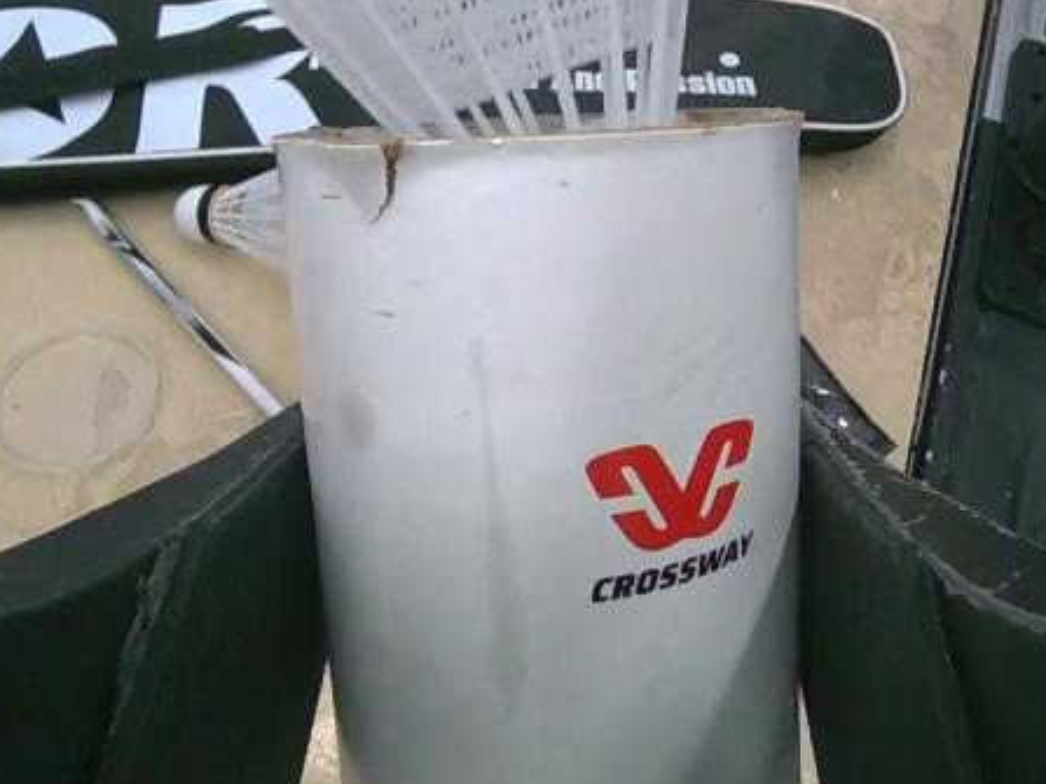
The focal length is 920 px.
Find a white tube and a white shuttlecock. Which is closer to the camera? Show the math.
White tube: at (548, 321), depth ≈ 8.6 cm
White shuttlecock: at (237, 216), depth ≈ 39.2 cm
Compare the depths: 8.6 < 39.2
Closer: white tube
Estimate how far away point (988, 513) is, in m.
0.395
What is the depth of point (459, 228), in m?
0.084
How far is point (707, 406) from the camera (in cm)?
9.4
